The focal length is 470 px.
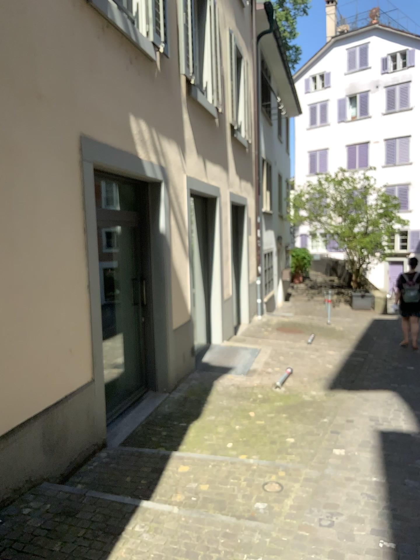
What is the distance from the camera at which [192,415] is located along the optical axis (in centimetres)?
482

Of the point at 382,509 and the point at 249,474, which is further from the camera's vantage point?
the point at 249,474

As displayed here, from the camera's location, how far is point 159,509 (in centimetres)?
286

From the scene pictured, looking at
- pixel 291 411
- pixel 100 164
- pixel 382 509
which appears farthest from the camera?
pixel 291 411

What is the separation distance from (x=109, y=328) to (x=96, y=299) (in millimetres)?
1025

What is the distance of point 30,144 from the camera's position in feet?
9.90

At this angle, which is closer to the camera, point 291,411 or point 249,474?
point 249,474

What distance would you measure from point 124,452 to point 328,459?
5.33ft

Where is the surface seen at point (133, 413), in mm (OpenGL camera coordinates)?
(-798, -1393, -4863)

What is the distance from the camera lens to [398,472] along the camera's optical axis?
3377mm

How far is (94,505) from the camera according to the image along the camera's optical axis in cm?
283

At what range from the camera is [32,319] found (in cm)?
305

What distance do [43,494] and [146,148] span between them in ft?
11.1

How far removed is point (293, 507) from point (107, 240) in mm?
3020

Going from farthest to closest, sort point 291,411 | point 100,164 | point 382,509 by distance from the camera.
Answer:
point 291,411, point 100,164, point 382,509

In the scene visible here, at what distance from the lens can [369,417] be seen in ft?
15.1

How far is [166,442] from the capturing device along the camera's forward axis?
4098 mm

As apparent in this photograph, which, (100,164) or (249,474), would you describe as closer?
(249,474)

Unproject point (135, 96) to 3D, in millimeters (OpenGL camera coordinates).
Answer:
(-743, 1798, -4656)

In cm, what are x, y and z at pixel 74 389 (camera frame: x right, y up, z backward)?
(-102, -83, -351)

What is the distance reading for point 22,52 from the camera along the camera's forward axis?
2.94 metres

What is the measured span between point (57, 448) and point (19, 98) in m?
2.31

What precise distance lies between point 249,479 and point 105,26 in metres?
3.83
